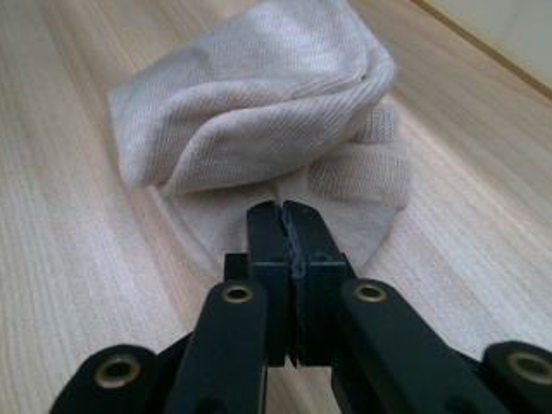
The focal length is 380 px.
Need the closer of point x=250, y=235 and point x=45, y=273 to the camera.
Point x=250, y=235.

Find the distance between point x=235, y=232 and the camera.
0.100 meters.

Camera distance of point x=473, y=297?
0.108 meters.

